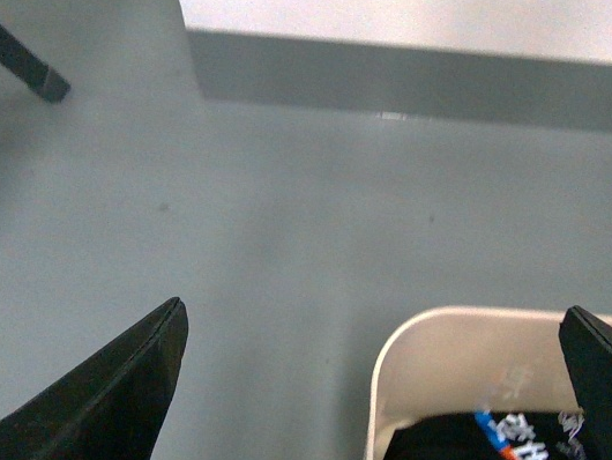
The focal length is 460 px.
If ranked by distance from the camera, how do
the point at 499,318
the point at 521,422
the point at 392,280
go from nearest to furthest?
1. the point at 499,318
2. the point at 521,422
3. the point at 392,280

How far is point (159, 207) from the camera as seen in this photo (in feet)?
2.028

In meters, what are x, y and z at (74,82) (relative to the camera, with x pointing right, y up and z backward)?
(-0.380, 0.242, -0.774)

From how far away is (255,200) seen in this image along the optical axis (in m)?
0.619

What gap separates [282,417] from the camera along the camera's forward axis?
0.460m

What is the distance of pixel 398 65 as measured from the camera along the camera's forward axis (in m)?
0.627

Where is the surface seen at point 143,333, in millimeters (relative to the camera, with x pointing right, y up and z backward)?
(-29, -19, -85)

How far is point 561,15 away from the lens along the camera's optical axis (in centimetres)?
54.3

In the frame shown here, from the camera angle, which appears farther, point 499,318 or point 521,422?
point 521,422

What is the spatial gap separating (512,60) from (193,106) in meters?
0.470

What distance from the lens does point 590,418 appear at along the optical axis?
8.6 centimetres

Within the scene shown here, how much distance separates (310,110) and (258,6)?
17.6 centimetres

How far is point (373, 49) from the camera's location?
24.15 inches

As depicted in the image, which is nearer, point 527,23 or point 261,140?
point 527,23

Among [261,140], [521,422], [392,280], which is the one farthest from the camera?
[261,140]

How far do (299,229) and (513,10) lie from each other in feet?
1.226

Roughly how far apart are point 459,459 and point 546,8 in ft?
1.678

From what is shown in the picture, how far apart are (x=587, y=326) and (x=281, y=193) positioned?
1.798ft

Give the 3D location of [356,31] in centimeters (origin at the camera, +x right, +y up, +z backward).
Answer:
(6.6, 25.7, -59.5)

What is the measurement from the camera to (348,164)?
2.137 feet

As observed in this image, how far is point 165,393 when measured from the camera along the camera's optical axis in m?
0.092

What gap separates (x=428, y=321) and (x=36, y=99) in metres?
0.746

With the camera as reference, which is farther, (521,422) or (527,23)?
(527,23)
